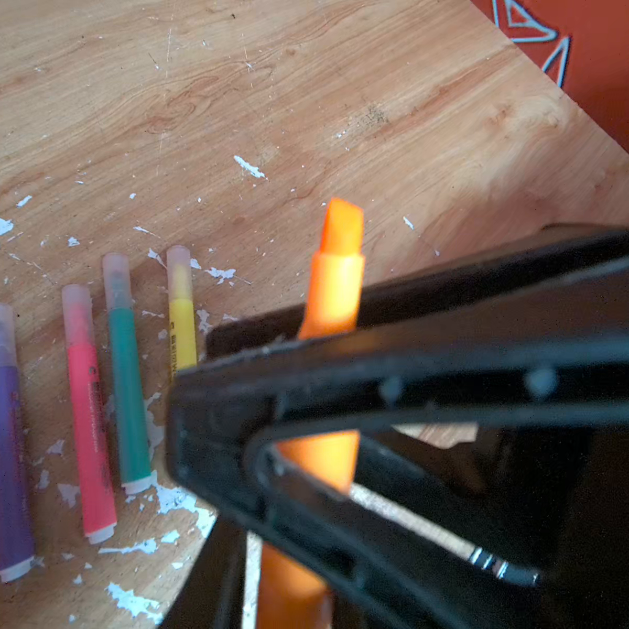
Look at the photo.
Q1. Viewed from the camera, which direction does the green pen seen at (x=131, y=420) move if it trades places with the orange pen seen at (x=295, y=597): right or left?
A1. Right.

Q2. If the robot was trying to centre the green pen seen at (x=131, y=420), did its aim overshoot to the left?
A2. No.

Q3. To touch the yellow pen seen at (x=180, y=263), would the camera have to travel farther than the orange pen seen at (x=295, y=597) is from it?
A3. Yes.

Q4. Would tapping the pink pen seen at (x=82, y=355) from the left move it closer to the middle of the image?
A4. Yes.

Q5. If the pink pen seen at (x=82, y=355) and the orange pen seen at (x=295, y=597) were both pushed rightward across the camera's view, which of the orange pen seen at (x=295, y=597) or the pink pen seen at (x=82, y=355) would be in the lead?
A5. The orange pen.

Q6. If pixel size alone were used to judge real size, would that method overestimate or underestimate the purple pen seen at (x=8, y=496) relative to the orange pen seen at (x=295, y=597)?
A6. Underestimate.

